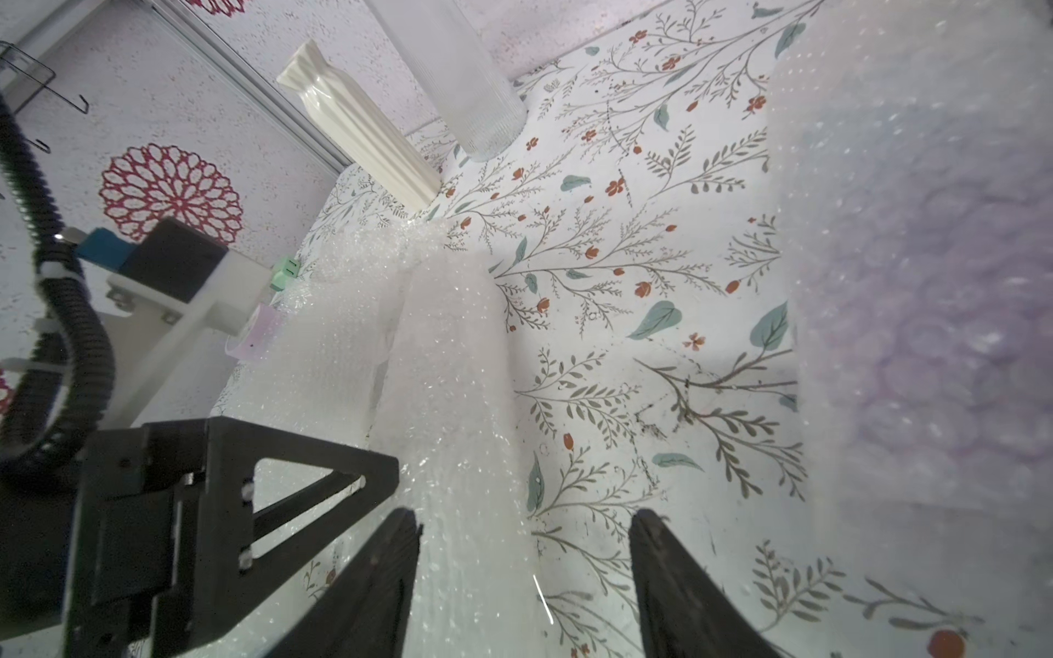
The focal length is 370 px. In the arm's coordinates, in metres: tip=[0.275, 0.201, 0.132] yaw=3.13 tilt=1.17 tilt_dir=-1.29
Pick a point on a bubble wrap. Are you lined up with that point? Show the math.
Bubble wrap: at (912, 90)
Spot straight below the gripper: (662, 565)
Error right in the picture ~ 0.141 m
Error up in the picture ~ 0.130 m
Picture right, in the arm's axes = (cos(yaw), sin(yaw)) = (cos(3.13), sin(3.13)) = (-1.000, 0.012)
Picture up, in the arm's axes = (-sin(yaw), cos(yaw)) = (-0.012, -1.000)
Move = error right * picture right + error up * picture up = 0.141 * (-1.000, 0.012) + 0.130 * (-0.012, -1.000) = (-0.143, -0.128) m
New position = tip + move = (0.275, 0.201) + (-0.143, -0.128) = (0.132, 0.073) m
Length of the move = sqrt((-0.143)**2 + (-0.128)**2) = 0.192 m
Lined up (within 0.02 m)? 0.192 >= 0.02, so no
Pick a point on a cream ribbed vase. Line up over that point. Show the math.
Cream ribbed vase: at (345, 113)
Spot straight below the gripper: (662, 565)
Error right in the picture ~ -0.205 m
Error up in the picture ~ 0.372 m
Picture right, in the arm's axes = (cos(yaw), sin(yaw)) = (cos(3.13), sin(3.13)) = (-1.000, 0.012)
Picture up, in the arm's axes = (-sin(yaw), cos(yaw)) = (-0.012, -1.000)
Move = error right * picture right + error up * picture up = -0.205 * (-1.000, 0.012) + 0.372 * (-0.012, -1.000) = (0.201, -0.374) m
New position = tip + move = (0.275, 0.201) + (0.201, -0.374) = (0.476, -0.173) m
Length of the move = sqrt(0.201**2 + (-0.374)**2) = 0.425 m
Lined up already (within 0.02 m)? 0.425 >= 0.02, so no
